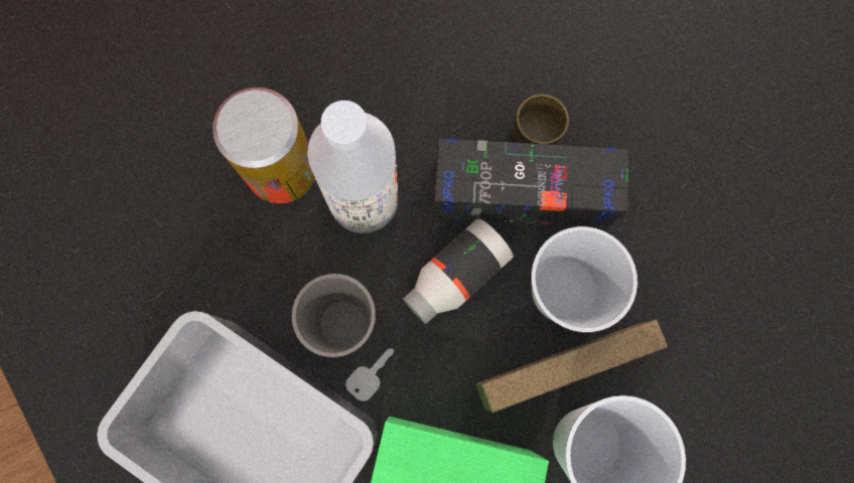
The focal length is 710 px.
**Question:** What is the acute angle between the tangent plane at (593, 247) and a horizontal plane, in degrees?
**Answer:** 80

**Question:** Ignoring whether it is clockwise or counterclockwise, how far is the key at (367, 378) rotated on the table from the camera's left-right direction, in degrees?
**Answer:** 49

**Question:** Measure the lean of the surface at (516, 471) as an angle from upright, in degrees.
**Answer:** 90

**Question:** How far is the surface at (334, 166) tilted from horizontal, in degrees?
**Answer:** 65

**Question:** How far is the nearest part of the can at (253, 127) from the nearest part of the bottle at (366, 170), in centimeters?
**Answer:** 1.7

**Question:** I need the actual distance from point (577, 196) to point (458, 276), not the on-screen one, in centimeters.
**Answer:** 12.1

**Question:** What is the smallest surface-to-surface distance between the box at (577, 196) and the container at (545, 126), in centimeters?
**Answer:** 1.0

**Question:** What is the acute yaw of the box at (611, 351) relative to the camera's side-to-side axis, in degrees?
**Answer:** 20

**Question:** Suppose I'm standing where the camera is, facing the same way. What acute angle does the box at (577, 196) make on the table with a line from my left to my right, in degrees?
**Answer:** 3

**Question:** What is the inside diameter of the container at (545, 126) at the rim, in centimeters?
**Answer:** 4.4

